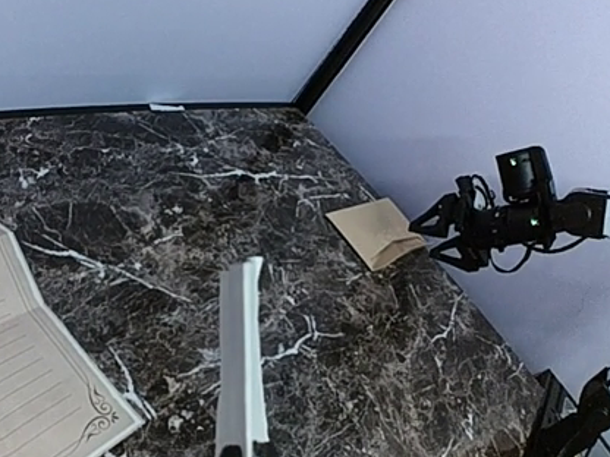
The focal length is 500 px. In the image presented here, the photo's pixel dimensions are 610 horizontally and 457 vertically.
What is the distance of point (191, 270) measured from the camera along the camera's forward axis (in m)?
0.508

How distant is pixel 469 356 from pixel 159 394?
50.2cm

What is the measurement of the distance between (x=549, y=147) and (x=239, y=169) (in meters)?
0.534

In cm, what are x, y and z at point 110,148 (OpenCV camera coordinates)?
(-22.8, -9.3, 55.6)

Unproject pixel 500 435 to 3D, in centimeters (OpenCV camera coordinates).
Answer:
(28.0, 29.0, 63.5)

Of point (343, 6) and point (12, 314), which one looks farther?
point (343, 6)

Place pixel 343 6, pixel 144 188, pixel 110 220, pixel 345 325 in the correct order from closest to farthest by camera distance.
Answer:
pixel 110 220, pixel 144 188, pixel 345 325, pixel 343 6

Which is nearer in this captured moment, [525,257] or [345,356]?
[345,356]

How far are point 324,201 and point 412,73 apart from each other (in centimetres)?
33.6

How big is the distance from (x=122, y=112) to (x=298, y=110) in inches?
16.51

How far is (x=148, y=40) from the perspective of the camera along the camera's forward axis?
0.594 m

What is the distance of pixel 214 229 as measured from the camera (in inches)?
22.56

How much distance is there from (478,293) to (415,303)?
0.260 m

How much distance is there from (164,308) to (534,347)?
2.400 feet

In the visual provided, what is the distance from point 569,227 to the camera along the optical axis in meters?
0.588

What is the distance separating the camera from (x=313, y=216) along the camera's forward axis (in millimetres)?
727

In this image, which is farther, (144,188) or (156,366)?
(144,188)

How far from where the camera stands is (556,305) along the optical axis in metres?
0.847

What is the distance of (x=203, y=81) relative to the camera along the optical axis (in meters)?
0.754

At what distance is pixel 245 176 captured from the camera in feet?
2.257

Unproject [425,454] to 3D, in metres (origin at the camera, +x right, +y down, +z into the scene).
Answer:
(0.143, 0.257, 0.526)

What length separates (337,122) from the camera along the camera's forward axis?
1021mm

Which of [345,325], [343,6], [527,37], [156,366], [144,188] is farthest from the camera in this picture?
[343,6]
